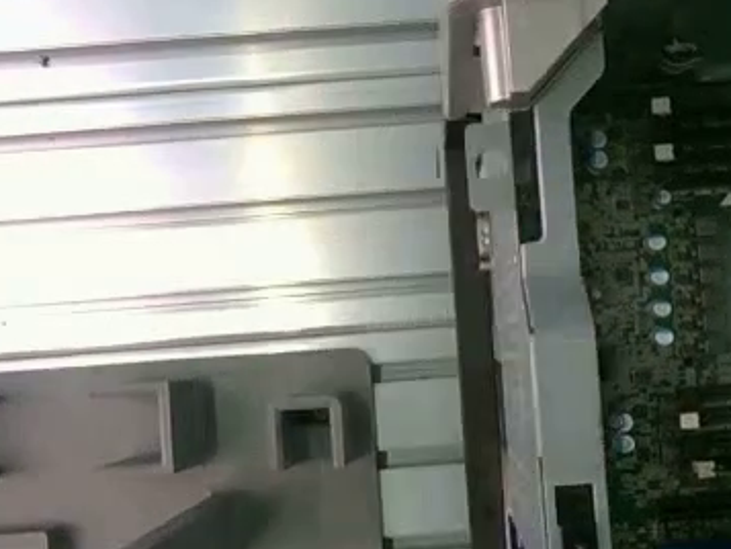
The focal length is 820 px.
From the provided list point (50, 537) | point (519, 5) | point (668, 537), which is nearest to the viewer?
point (519, 5)

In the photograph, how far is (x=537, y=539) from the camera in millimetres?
210

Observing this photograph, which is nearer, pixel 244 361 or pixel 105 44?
pixel 244 361

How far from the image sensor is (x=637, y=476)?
340 millimetres

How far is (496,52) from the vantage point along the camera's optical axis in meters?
0.219

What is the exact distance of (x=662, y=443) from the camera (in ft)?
1.110

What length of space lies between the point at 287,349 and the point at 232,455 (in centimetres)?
5.4

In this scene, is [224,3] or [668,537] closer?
[668,537]

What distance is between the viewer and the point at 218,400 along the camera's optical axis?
373mm

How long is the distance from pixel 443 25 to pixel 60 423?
0.252m

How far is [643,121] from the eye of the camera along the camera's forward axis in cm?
35.4

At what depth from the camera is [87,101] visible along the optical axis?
1.308 ft

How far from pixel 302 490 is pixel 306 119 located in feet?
0.558

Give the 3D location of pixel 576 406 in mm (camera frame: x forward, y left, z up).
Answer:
(200, -53, -33)

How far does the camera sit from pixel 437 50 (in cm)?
38.5

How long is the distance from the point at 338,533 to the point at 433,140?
7.27 inches

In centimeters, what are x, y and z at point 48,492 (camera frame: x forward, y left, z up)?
(37.5, 14.1, -9.8)

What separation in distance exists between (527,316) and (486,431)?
0.150 m

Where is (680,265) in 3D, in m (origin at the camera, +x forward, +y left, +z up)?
(0.347, -0.139, 0.004)

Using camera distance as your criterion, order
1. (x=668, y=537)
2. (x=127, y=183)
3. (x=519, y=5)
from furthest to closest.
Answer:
1. (x=127, y=183)
2. (x=668, y=537)
3. (x=519, y=5)

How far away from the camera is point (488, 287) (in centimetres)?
34.9

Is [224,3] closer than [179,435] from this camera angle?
No

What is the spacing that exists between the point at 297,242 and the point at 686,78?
19.0 cm
